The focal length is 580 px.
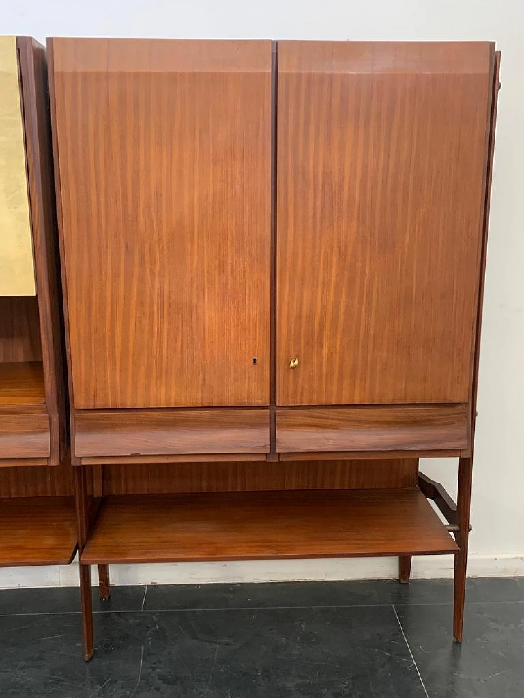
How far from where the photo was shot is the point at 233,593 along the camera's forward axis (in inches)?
82.0

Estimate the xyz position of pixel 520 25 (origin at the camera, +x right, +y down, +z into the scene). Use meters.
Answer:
(0.83, -1.04, 1.84)

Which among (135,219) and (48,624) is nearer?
(135,219)

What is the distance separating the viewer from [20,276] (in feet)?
4.83

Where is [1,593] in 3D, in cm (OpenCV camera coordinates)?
(-94, 89, 209)

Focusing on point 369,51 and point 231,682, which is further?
point 231,682

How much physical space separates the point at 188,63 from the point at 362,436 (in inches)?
41.8

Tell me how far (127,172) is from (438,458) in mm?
1467

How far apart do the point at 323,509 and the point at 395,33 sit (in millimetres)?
1563

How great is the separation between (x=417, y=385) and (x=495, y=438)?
2.34ft

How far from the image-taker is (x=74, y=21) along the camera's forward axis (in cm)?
179

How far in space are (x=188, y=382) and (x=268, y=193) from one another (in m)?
0.54

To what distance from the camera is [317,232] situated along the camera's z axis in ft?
4.90

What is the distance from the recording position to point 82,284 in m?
1.48

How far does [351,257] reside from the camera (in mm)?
1512

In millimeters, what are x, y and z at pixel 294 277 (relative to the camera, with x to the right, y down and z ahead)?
(86, -189, 1510)

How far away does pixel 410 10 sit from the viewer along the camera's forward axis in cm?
183

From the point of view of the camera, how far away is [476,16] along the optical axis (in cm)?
183

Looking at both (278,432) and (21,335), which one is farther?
(21,335)

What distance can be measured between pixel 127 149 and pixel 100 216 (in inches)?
7.0

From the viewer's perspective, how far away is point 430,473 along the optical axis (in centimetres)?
212
